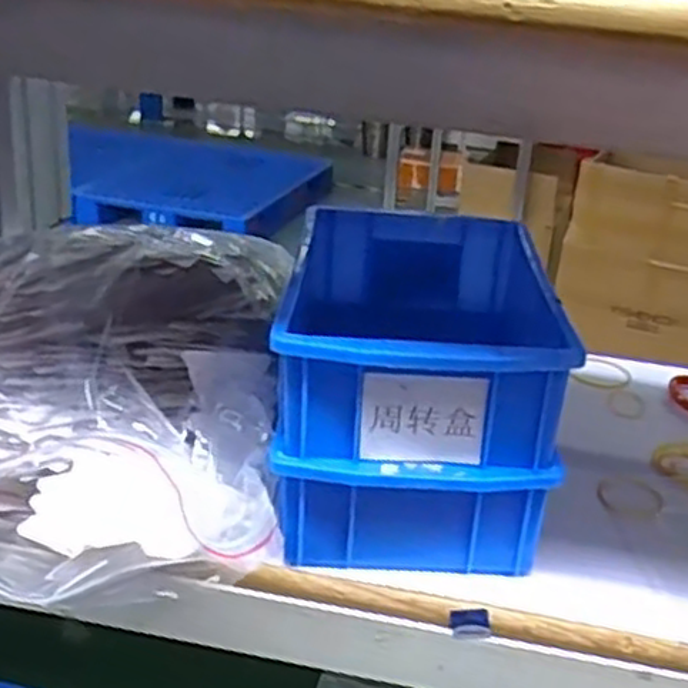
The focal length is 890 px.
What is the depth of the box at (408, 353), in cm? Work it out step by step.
Opposite edges: (269, 347), (584, 347)
True span ≈ 16.6 cm
Apparent span = 584 - 269 = 315 px
Distance from the camera = focal length · true span / apparent span = 890 · 16.6 / 315 = 46.9 cm
